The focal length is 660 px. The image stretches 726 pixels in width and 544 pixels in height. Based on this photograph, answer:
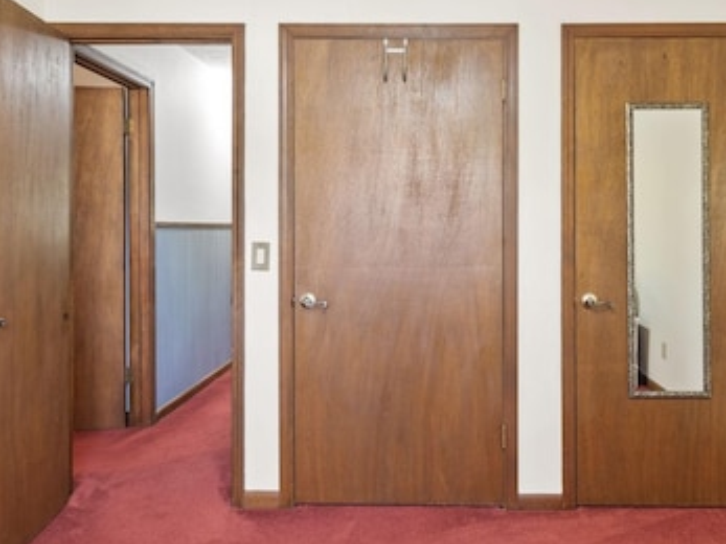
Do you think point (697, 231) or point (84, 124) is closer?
point (697, 231)

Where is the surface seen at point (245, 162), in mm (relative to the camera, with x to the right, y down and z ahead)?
(-490, -469, 2777)

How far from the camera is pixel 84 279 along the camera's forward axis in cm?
389

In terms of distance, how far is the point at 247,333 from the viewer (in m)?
2.83

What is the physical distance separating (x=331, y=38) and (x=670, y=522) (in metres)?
2.40

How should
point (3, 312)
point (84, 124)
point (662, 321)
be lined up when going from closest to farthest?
point (3, 312) < point (662, 321) < point (84, 124)

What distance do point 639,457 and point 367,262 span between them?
1.40m

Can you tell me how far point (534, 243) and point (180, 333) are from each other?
8.59 ft

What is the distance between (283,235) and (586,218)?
1.28 m

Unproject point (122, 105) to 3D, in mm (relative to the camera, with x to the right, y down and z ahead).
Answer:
(-1390, -973, 3829)

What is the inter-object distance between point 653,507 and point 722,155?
1.50 metres

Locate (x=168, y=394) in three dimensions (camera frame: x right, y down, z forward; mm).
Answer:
(-1213, 756, 4266)

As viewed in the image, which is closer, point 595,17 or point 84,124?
point 595,17

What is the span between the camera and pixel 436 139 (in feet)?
8.96

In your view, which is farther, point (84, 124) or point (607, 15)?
point (84, 124)

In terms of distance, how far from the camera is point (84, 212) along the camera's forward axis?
12.7ft

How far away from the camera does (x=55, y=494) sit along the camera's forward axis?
9.14ft

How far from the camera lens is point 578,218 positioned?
2711mm

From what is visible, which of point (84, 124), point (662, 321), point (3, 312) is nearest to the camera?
point (3, 312)

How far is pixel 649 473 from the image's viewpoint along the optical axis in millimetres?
2773

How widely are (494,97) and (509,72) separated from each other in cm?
12

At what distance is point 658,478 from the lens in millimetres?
2773

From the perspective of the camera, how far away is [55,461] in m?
2.77
